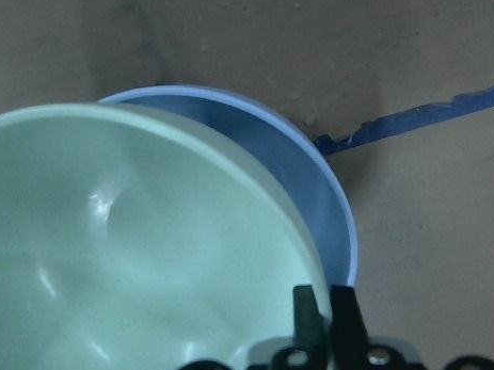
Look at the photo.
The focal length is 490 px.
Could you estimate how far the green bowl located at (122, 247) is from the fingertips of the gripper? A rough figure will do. 90 mm
